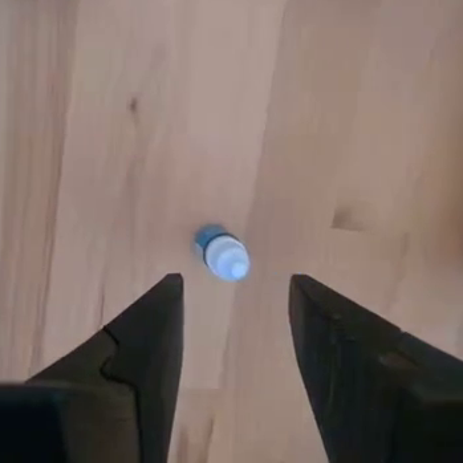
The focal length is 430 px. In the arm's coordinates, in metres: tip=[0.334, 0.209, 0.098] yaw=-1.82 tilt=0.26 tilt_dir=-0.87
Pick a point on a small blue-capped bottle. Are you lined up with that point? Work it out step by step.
Small blue-capped bottle: at (223, 252)
Going straight down, the gripper lands at: (180, 231)
Offset right in the image: about 0.015 m
Offset up in the image: about -0.005 m
Image right, in the arm's axes = (cos(yaw), sin(yaw)) = (cos(-1.82), sin(-1.82)) = (-0.247, -0.969)
Image up, in the arm's axes = (-sin(yaw), cos(yaw)) = (0.969, -0.247)
Move = offset right * image right + offset up * image up = 0.015 * (-0.247, -0.969) + (-0.005) * (0.969, -0.247) = (-0.009, -0.013) m
Goal = tip + move = (0.334, 0.209) + (-0.009, -0.013) = (0.325, 0.196) m
Length of the move = sqrt((-0.009)^2 + (-0.013)^2) = 0.016 m
Lined up (within 0.02 m)? 0.016 < 0.02, so yes
